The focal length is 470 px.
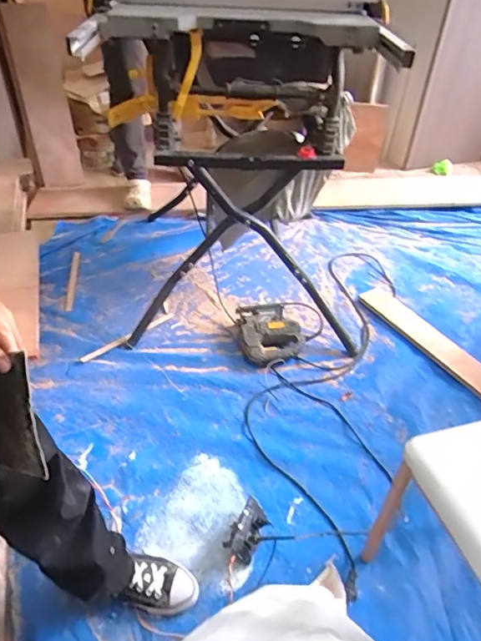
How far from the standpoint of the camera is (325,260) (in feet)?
6.097

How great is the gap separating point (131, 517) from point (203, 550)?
17.5 cm

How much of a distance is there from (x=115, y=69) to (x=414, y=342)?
57.32 inches

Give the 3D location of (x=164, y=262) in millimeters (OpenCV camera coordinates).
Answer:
(-289, -221, 1788)

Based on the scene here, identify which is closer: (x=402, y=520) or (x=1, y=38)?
(x=402, y=520)

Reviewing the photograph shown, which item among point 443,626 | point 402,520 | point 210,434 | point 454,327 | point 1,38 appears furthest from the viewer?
point 1,38

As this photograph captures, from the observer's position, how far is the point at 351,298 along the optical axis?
1.691 m

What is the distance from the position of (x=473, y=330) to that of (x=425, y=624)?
1.016 meters

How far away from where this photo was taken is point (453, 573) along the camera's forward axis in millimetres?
992

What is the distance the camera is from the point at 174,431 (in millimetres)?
1236

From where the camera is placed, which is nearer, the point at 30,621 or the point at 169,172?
the point at 30,621

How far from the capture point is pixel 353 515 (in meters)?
1.088

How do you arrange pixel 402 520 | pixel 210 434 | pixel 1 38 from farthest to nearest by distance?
pixel 1 38 → pixel 210 434 → pixel 402 520

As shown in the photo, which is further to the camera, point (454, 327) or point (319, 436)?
point (454, 327)

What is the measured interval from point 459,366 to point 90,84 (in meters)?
2.029

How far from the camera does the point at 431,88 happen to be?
2.256 m

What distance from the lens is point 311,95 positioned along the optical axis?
1279mm

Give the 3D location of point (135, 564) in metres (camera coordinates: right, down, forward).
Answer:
(-0.203, 0.471, 0.935)

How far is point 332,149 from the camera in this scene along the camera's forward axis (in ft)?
3.959

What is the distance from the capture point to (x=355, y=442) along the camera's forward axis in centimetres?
125.3

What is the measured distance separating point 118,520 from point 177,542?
13.7cm

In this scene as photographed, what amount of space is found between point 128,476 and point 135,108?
0.899 meters

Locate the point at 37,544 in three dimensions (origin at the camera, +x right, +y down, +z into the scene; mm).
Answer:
(-316, 350, 754)
